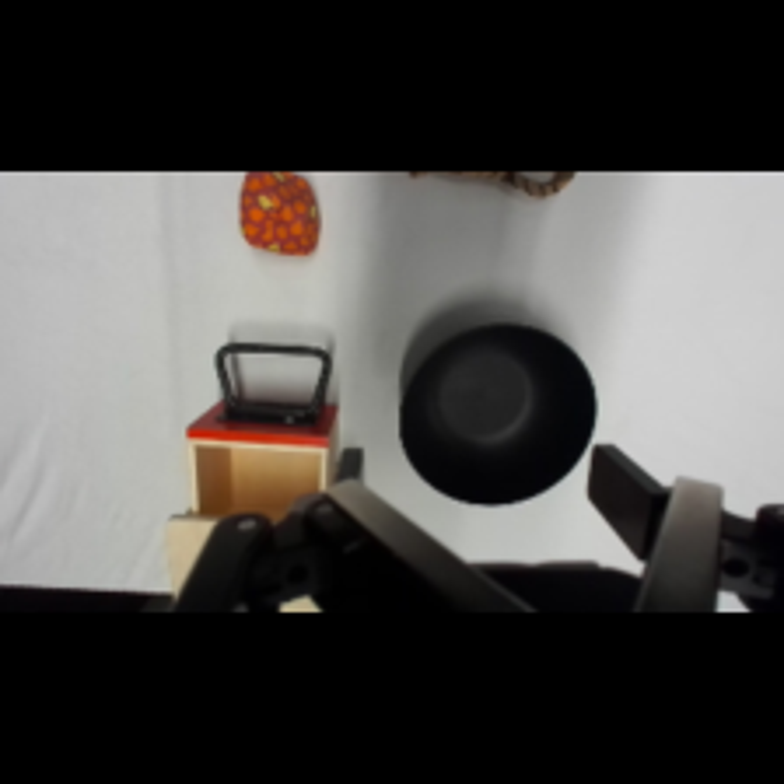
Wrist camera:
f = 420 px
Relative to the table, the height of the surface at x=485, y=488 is 5.4 cm.
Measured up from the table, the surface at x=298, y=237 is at 4.5 cm.
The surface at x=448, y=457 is 2.8 cm above the table.
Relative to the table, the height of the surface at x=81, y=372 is 0.0 cm.
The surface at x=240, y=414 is 5.3 cm above the table.
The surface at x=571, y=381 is 4.3 cm above the table.
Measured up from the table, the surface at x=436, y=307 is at 0.0 cm.
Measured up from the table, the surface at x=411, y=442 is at 4.9 cm.
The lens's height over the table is 40.8 cm.
